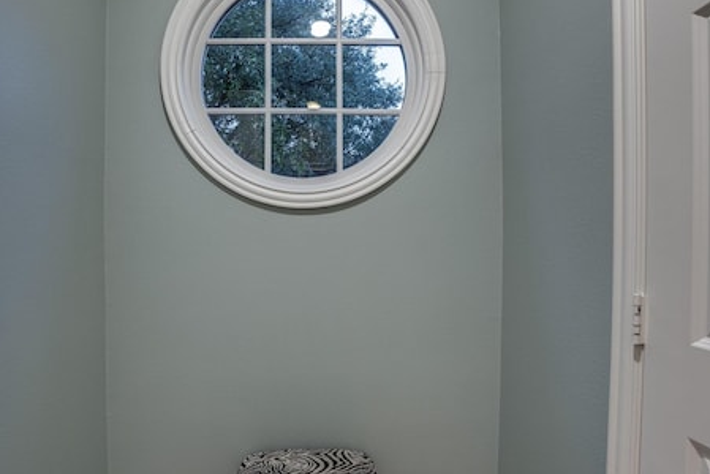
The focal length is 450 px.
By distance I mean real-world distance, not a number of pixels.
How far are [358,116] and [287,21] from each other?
451mm

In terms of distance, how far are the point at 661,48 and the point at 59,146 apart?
152 cm

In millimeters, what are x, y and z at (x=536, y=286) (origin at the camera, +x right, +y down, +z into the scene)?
(547, 156, 1459)

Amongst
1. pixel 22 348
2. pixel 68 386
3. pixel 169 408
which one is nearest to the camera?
pixel 22 348

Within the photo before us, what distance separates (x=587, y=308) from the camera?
3.89ft

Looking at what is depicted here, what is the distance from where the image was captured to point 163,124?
160cm

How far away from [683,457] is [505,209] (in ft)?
3.11

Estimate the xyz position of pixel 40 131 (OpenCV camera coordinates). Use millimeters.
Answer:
(-876, -293, 1173)

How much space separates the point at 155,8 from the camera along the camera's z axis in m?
1.62

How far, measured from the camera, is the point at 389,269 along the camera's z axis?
1.67 metres

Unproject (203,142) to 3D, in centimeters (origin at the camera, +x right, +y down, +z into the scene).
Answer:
(-55, -34, 159)

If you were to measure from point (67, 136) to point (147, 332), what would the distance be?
2.35 ft

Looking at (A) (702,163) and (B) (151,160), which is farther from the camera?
(B) (151,160)

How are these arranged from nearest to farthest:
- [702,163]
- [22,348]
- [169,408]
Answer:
[702,163]
[22,348]
[169,408]

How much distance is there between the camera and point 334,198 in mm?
1644

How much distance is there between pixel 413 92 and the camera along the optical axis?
1761mm

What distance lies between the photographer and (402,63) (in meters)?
1.80

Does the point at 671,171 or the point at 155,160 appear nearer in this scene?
the point at 671,171

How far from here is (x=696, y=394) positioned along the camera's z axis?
89 centimetres

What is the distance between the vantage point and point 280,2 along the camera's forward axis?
5.70ft

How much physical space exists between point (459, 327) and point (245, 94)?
1.19 m

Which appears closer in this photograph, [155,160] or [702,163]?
[702,163]

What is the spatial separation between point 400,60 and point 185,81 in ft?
2.68
